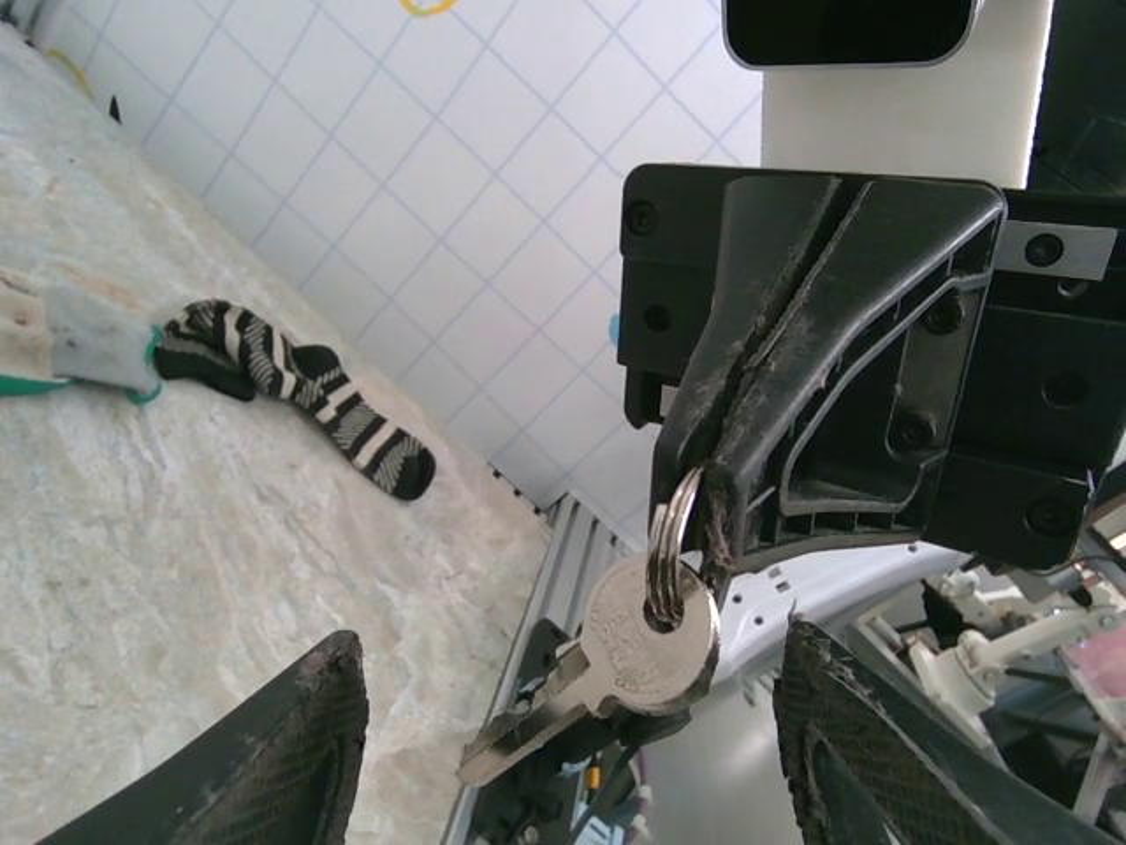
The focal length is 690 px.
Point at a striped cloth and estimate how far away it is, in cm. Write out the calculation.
Location: (299, 389)
Endpoints: (168, 322), (435, 461)
Apparent span = sqrt((435 - 168)^2 + (461 - 322)^2) = 301 px
True span ≈ 23.2 cm
Distance from the camera = focal length * true span / apparent span = 690 * 23.2 / 301 = 53.2 cm
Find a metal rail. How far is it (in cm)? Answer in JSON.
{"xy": [542, 581], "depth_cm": 63.5}
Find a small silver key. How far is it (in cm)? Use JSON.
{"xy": [643, 641], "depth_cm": 8.0}
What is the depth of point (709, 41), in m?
0.601
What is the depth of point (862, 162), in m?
0.141
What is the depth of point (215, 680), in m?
0.364
